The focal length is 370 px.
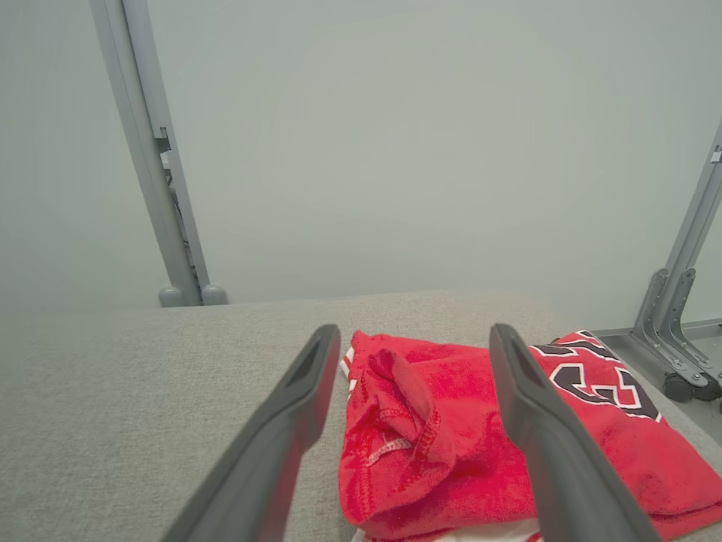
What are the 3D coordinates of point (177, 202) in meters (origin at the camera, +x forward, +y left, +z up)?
(0.673, 0.305, 0.114)

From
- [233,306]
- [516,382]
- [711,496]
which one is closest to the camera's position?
[516,382]

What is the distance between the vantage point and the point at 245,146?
0.633 metres

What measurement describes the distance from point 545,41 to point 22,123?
0.806 meters

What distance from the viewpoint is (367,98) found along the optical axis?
2.012ft

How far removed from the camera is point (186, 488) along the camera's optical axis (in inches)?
7.64

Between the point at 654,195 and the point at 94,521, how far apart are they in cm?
95.7

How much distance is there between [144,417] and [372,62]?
56.2cm

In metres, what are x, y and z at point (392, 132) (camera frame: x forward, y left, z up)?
(0.637, -0.054, 0.231)

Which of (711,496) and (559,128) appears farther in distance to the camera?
(559,128)

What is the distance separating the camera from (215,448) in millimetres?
217

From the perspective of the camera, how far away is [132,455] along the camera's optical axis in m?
0.214

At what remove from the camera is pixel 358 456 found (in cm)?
18.5

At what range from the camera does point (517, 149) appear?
661 mm

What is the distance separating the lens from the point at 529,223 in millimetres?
724

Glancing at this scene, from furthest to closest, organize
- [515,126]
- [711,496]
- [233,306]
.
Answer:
[515,126], [233,306], [711,496]

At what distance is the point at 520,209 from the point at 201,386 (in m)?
0.645

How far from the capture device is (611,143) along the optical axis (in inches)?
26.25

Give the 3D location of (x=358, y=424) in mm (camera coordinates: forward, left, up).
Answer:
(199, 2, -84)

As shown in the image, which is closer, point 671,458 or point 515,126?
point 671,458

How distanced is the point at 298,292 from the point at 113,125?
0.384 metres

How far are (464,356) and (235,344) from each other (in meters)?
0.194
